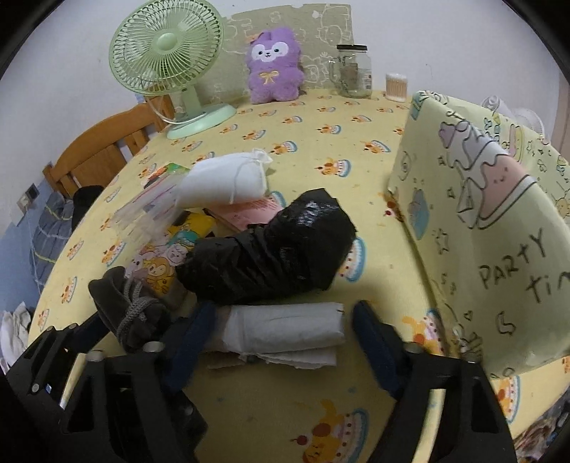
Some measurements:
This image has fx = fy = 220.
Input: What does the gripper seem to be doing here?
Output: Picking up items from a table
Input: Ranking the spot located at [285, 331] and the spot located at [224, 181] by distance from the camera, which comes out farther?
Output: The spot located at [224, 181] is deeper.
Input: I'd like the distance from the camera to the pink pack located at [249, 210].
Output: It's 17.8 cm away.
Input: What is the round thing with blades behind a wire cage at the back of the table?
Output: A desk fan
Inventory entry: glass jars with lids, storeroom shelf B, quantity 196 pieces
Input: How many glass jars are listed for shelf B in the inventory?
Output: 196 pieces
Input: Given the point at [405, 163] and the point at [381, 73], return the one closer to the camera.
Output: That would be the point at [405, 163].
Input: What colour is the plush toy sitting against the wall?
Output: The plush toy is purple.
